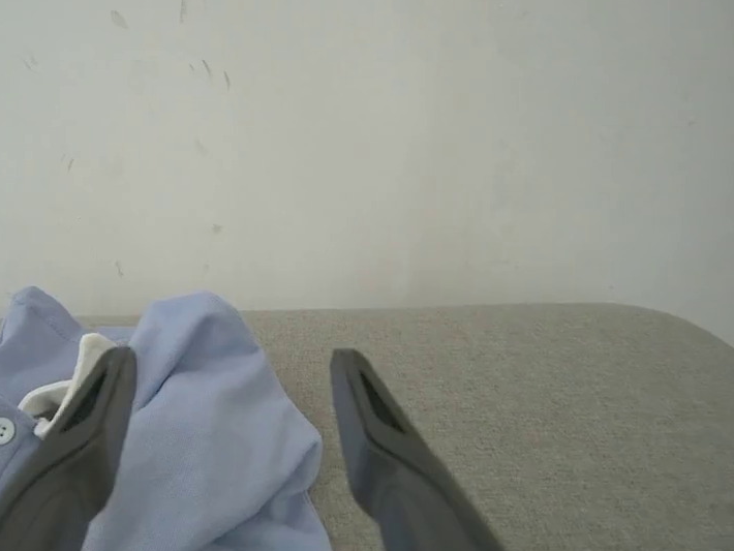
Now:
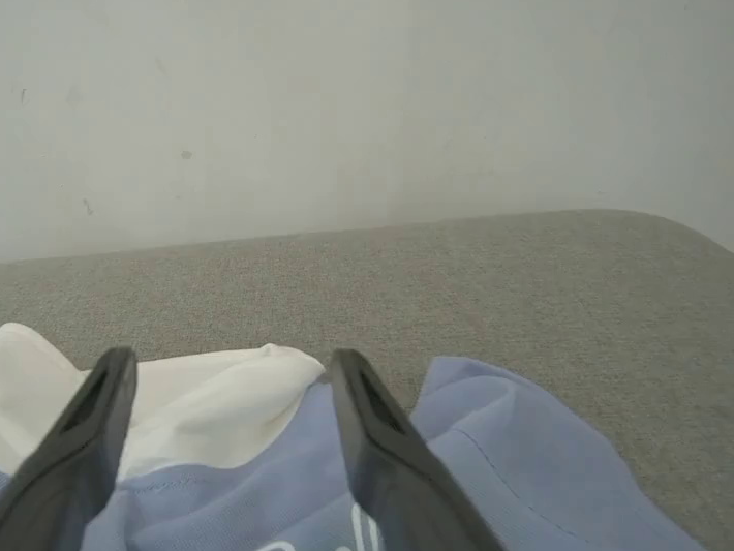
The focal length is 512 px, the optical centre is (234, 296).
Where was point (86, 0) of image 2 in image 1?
[138, 85]
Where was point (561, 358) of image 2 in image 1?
[579, 449]
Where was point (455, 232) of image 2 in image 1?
[473, 318]
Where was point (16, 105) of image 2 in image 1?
[62, 173]
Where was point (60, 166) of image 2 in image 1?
[96, 230]
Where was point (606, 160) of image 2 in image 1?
[617, 257]
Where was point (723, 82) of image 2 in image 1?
[728, 190]
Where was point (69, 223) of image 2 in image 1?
[98, 284]
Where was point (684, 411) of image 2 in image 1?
[700, 509]
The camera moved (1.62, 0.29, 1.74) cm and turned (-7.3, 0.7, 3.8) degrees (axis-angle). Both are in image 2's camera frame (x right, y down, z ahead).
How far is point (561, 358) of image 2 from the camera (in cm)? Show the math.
In image 1: (579, 449)
Lens distortion: small
Without the rotation = (579, 449) rotated by (7.3, -0.7, -3.8) degrees = (568, 357)
Parallax in x = 568 - 561 = 7 px, too small to triangulate
Depth ≈ 28.1 cm
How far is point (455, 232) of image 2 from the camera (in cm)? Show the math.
In image 1: (473, 318)
Lens distortion: small
Without the rotation = (473, 318) rotated by (7.3, -0.7, -3.8) degrees = (465, 237)
Parallax in x = 465 - 455 = 10 px
Pixels from centre = 465 - 234 = 231 px
Depth = (focal length × move right - pixels from centre × move ahead) / parallax = (512 × 1.62 - 231 × 1.74) / 10 = (829.44 - 401.94) / 10 = 427.5 / 10 = 42.8 cm
